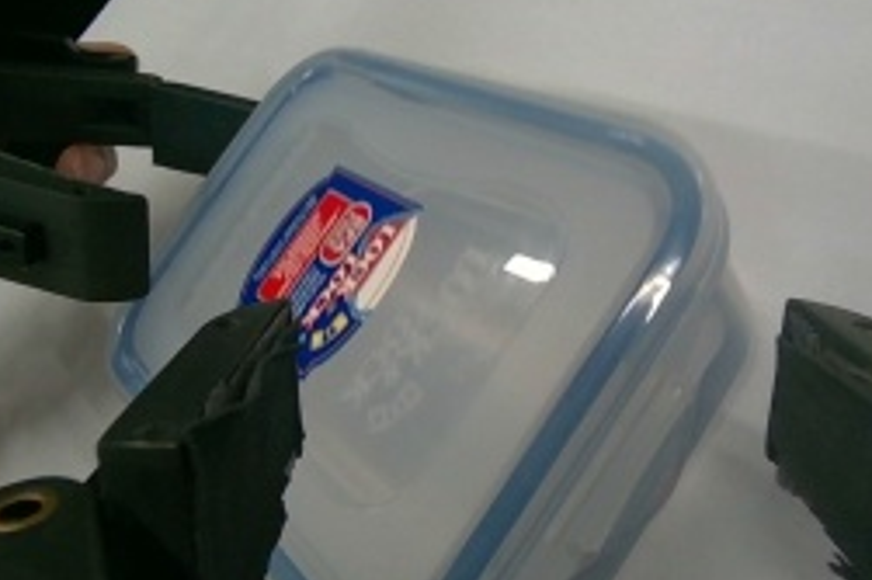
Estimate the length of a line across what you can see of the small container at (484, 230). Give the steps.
Physical size: about 12.0 cm
Edge pixels: (190, 215), (663, 499)
Apparent size = sqrt((663 - 190)^2 + (499 - 215)^2) = 552 px
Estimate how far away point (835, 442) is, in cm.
7.9
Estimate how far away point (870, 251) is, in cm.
14.1
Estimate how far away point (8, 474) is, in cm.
27.4
